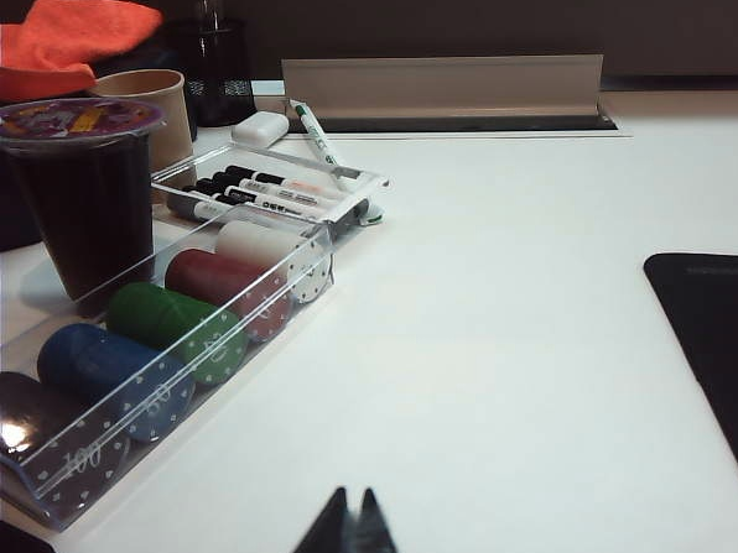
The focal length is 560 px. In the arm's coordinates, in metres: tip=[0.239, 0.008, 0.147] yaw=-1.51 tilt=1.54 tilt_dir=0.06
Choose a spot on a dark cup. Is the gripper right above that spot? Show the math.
Dark cup: at (87, 192)
Where the gripper would land: below the picture
Offset right in the picture ≈ -0.161 m
Offset up in the picture ≈ 0.215 m
Picture right, in the arm's axes = (cos(yaw), sin(yaw)) = (cos(-1.51), sin(-1.51)) = (0.061, -0.998)
Picture up, in the arm's axes = (-sin(yaw), cos(yaw)) = (0.998, 0.061)
Move = offset right * picture right + offset up * picture up = -0.161 * (0.061, -0.998) + 0.215 * (0.998, 0.061) = (0.205, 0.174) m
Target = tip + move = (0.239, 0.008) + (0.205, 0.174) = (0.444, 0.182) m
Length of the move = sqrt(0.205^2 + 0.174^2) = 0.269 m
Lined up (within 0.02 m)? 0.269 >= 0.02, so no
